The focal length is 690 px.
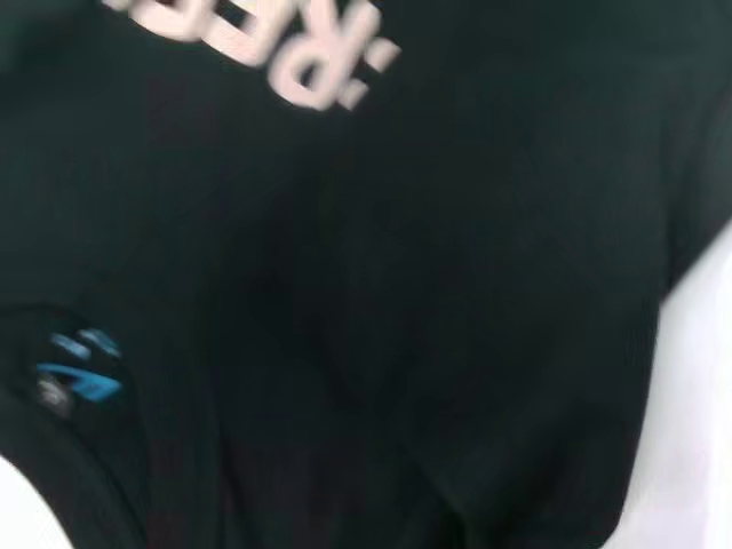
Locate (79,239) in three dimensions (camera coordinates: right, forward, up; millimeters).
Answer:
(-127, 302, 16)

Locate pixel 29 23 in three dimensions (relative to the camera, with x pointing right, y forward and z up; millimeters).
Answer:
(-172, 349, 126)

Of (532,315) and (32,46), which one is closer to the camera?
(532,315)

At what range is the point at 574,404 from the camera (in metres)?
0.22

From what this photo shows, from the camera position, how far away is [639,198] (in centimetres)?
23.2

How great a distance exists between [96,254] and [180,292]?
47mm

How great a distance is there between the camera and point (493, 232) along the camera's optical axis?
243 millimetres

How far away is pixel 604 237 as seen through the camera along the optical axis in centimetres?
23.1

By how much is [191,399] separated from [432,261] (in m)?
0.10

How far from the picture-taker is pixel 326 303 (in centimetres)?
25.6

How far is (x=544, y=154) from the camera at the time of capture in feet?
0.80

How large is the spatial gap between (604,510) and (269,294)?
5.44 inches

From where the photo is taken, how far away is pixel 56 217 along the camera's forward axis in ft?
1.01

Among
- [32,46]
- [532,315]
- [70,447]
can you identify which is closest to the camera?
[532,315]

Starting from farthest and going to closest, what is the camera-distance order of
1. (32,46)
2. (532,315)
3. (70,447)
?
(32,46), (70,447), (532,315)

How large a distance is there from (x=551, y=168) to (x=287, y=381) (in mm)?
121

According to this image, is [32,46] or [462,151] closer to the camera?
[462,151]

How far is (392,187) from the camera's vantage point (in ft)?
0.86

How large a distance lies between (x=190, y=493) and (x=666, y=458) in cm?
16.3

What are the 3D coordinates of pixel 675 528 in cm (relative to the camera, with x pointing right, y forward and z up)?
(9.0, 20.9, -7.6)

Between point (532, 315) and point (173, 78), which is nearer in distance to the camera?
point (532, 315)

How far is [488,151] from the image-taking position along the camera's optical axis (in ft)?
0.83

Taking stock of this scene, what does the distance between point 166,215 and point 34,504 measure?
0.12 meters
